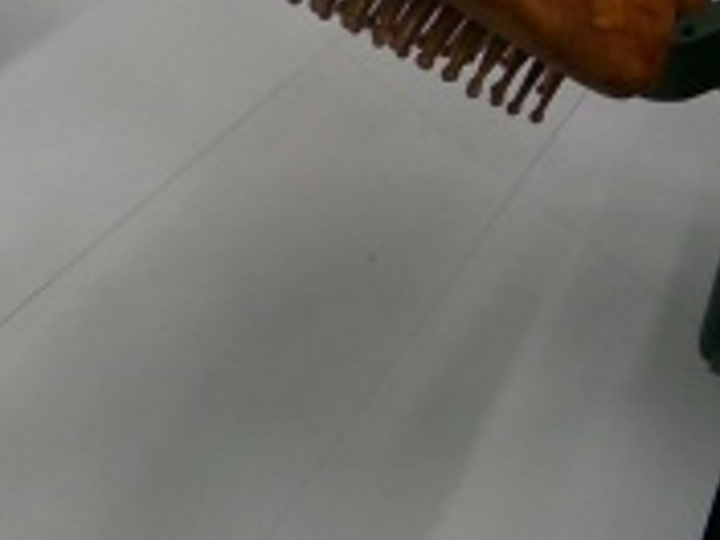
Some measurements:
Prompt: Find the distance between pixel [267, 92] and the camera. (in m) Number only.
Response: 0.330

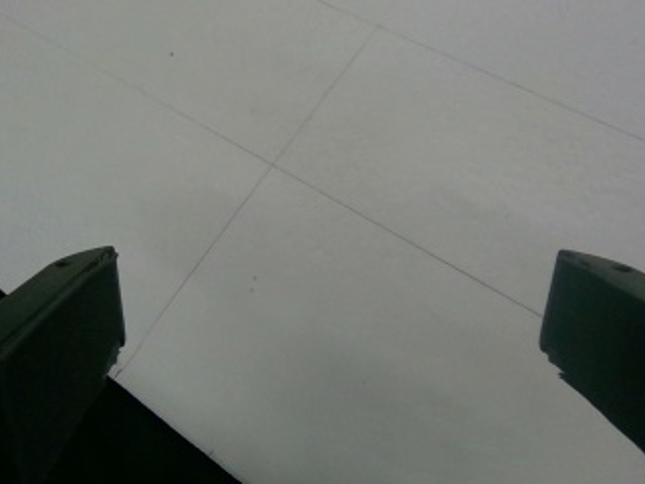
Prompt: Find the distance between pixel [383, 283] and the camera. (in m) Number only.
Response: 0.179

